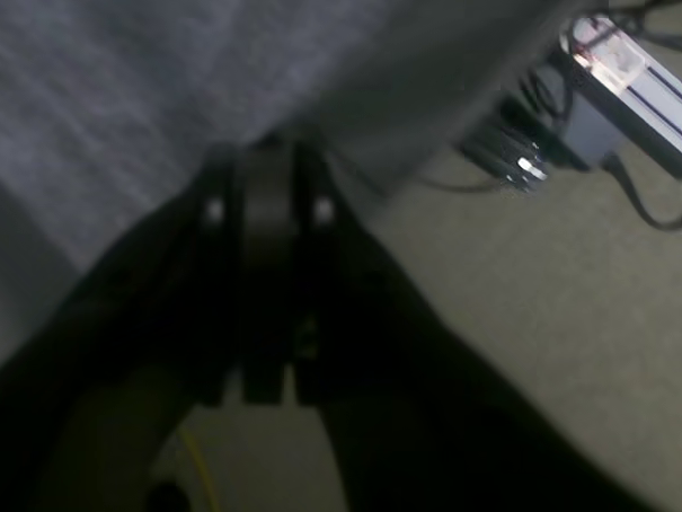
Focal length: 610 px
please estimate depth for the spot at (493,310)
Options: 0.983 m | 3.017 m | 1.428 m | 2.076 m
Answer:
0.983 m
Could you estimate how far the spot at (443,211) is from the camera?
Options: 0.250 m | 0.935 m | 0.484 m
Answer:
0.935 m
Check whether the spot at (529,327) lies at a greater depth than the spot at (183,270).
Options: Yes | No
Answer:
Yes
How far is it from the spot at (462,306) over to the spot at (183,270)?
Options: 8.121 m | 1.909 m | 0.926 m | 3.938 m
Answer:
0.926 m
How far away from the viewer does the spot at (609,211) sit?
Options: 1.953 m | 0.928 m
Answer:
0.928 m
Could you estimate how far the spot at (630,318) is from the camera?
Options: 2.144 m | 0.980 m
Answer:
0.980 m
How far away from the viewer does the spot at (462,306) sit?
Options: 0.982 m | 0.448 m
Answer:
0.982 m
